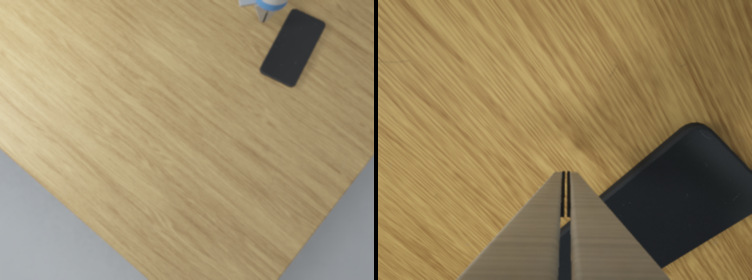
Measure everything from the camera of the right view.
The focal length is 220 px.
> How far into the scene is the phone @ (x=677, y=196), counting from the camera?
139 millimetres from the camera.
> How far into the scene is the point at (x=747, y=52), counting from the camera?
113 millimetres from the camera.
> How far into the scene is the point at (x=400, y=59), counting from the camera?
125 millimetres from the camera.
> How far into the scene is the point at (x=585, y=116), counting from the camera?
131 millimetres from the camera.
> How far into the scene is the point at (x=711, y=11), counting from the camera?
107 millimetres from the camera.
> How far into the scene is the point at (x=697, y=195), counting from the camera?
138 millimetres from the camera.
